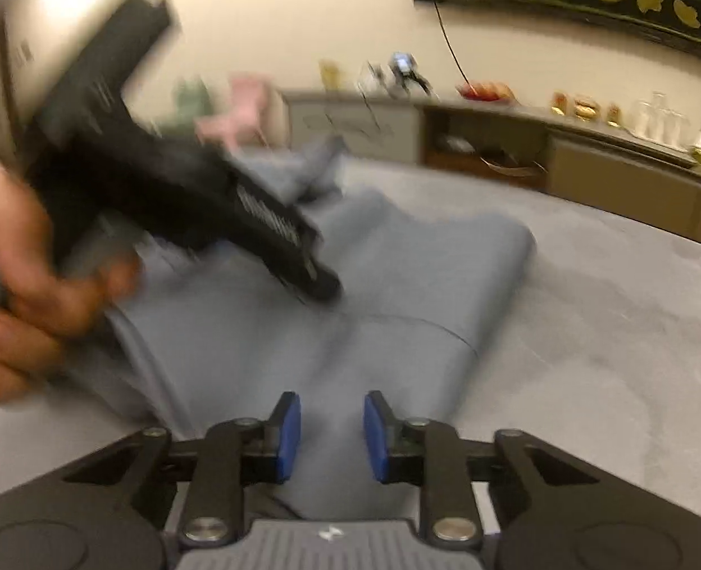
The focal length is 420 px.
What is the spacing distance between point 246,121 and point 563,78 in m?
1.654

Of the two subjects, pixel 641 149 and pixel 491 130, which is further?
pixel 491 130

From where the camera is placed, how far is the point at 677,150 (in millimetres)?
1188

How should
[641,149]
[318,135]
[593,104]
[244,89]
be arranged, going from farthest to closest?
[244,89] → [318,135] → [593,104] → [641,149]

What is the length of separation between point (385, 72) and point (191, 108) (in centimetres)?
132.8

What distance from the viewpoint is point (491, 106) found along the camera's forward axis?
58.01 inches

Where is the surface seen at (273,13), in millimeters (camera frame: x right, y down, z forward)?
(-398, -1502, 1936)

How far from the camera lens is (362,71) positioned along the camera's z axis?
190.5 cm

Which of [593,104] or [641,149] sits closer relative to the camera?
[641,149]

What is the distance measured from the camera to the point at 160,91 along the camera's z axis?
8.471ft

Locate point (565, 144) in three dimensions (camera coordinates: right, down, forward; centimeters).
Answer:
(75.2, -50.4, 127.9)

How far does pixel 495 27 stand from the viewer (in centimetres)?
149.4

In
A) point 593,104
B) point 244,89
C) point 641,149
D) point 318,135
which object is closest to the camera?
point 641,149

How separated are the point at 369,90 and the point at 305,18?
0.676 meters

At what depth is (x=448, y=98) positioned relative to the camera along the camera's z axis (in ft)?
5.131

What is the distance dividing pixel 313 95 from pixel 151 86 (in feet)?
5.531

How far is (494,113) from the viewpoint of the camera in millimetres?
1406

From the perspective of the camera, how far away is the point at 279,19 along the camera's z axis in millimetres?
1946

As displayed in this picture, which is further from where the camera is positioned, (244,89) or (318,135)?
(244,89)

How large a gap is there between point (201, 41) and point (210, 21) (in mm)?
160

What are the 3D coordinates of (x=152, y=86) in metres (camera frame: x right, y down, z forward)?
(-1.414, -1.478, 2.585)

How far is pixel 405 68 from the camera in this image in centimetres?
156.5

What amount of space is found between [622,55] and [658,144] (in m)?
0.420
